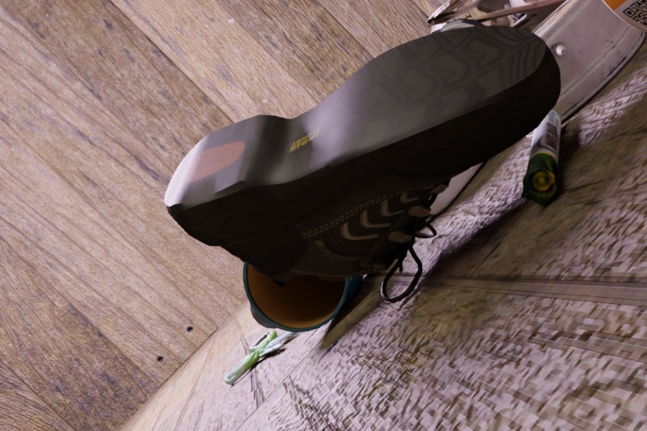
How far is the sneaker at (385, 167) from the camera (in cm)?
45.5
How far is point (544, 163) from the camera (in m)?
0.406
